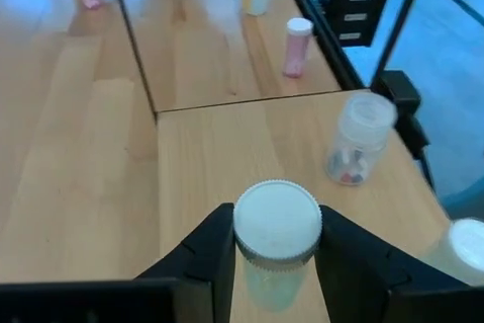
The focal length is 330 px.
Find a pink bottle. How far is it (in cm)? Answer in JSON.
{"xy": [299, 26], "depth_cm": 34.7}
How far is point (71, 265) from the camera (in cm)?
24.7
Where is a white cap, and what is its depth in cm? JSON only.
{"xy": [277, 212], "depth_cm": 9.9}
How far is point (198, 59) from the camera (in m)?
0.412
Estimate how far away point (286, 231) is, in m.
0.095
